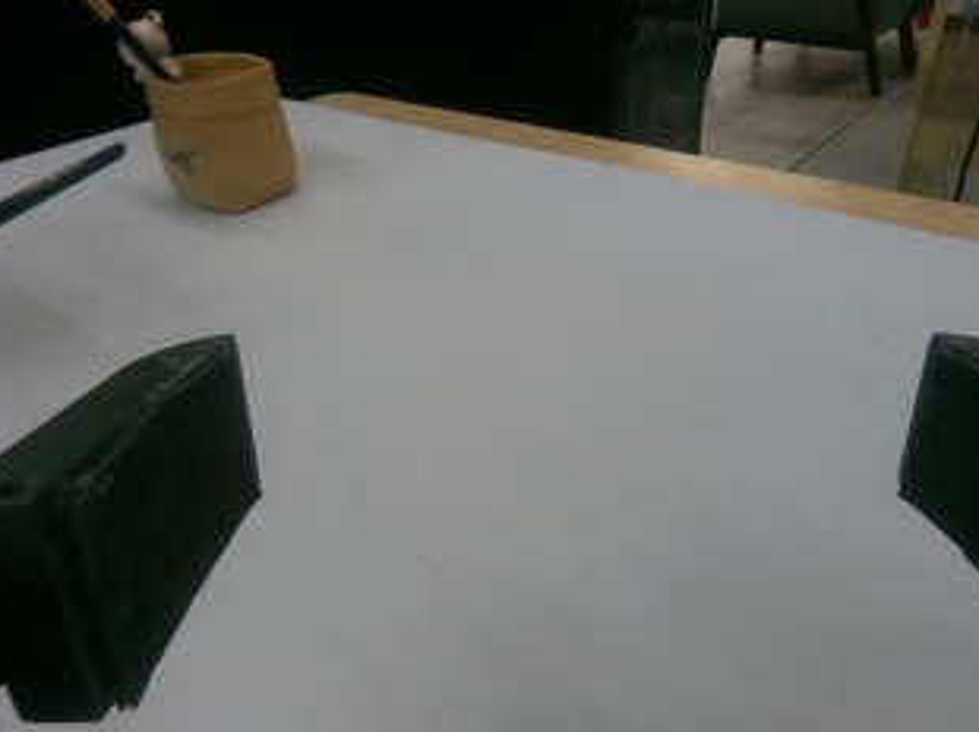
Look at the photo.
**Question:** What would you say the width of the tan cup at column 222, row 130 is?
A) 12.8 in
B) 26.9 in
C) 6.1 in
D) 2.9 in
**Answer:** D

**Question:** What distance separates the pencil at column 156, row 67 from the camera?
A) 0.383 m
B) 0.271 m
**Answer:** A

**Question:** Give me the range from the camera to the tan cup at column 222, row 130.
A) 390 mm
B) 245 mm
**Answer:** A

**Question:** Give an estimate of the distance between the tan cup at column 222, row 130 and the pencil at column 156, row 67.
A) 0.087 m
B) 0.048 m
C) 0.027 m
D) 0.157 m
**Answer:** B

